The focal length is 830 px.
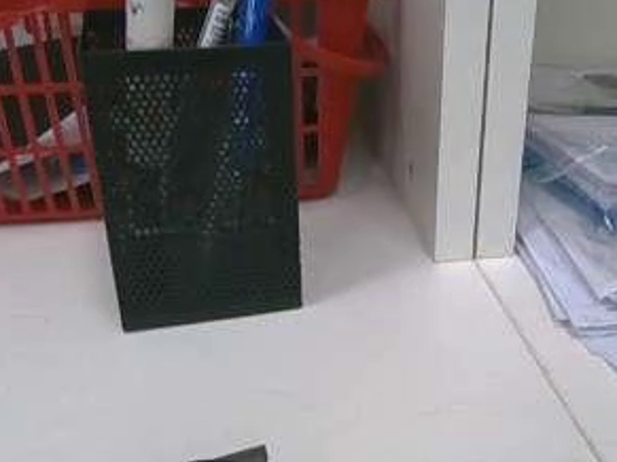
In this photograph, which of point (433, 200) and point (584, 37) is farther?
point (584, 37)

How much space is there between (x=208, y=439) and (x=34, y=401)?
0.217 feet

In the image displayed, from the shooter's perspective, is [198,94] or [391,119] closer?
[198,94]

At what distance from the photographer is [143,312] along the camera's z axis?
334 mm

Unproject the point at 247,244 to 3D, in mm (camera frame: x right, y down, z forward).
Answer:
(-23, 6, 329)

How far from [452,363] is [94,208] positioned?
20.8 centimetres

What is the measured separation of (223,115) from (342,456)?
12.8 centimetres

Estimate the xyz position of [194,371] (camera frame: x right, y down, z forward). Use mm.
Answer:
(-41, 52, 311)

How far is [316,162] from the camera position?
0.429 metres

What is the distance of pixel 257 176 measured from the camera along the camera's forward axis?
0.318 metres

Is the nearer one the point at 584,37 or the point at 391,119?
the point at 391,119

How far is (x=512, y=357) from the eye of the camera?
0.308 meters

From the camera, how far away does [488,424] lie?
273 millimetres

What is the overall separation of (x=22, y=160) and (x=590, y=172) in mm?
262

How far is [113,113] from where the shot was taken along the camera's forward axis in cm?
30.2

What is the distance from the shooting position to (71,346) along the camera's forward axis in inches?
12.96

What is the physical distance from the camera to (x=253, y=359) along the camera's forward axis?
1.036ft
